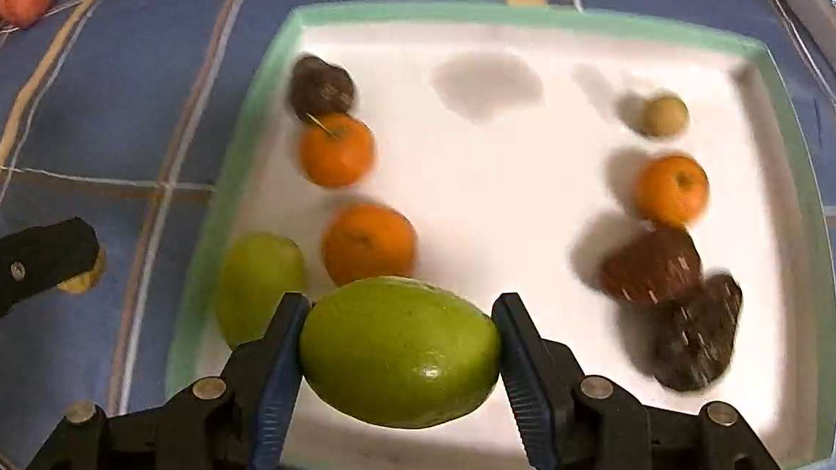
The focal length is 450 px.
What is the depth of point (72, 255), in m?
0.107
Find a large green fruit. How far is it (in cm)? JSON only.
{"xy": [400, 355], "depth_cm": 9.4}
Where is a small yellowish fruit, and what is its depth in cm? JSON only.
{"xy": [665, 116], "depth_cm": 18.8}
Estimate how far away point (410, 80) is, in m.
0.242
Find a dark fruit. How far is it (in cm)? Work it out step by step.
Location: (321, 87)
Endpoints: (306, 124), (333, 64)
Apparent size = √((333 − 306)² + (124 − 64)²) = 66 px
Real size ≈ 3.3 cm
Depth = focal length × real size / apparent size = 450 × 3.3 / 66 = 22.5 cm
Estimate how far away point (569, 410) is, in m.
0.072
